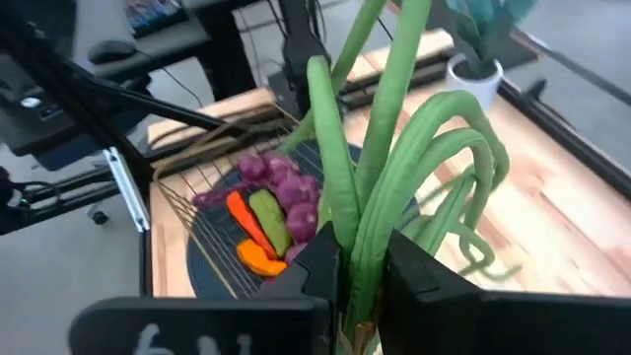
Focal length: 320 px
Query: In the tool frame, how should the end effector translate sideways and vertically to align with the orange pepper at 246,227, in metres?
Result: Move 0.126 metres to the left and 0.194 metres down.
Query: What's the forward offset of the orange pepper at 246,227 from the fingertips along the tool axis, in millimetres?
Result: I'd say 349 millimetres.
